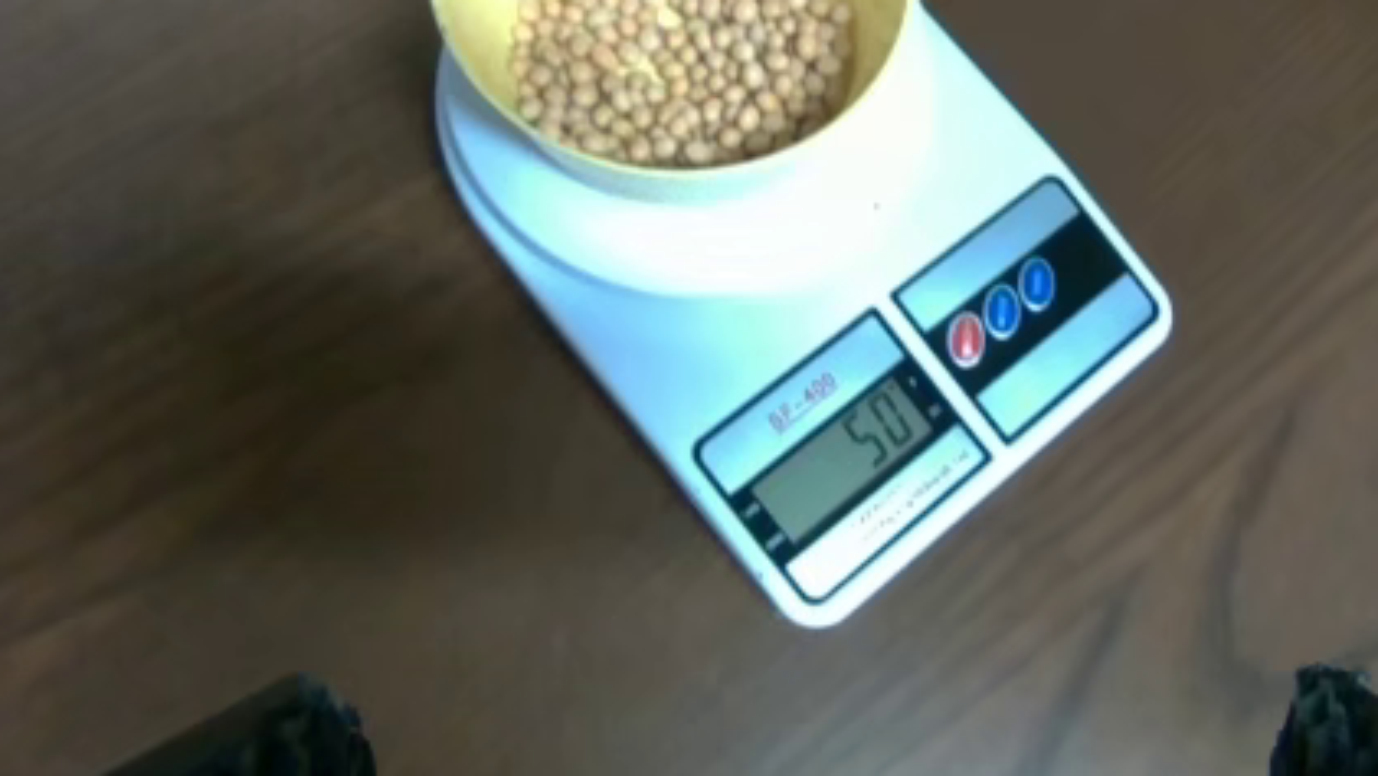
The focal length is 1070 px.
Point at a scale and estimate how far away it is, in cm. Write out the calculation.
Pixel: (846, 335)
Endpoints: (595, 376), (976, 71)
Apparent size = √((976 - 595)² + (376 - 71)²) = 488 px
True size ≈ 15.0 cm
Distance from the camera = focal length · true size / apparent size = 1070 · 15.0 / 488 = 32.9 cm
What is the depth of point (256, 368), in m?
0.300
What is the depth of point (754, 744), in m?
0.286
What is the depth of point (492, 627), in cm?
28.7
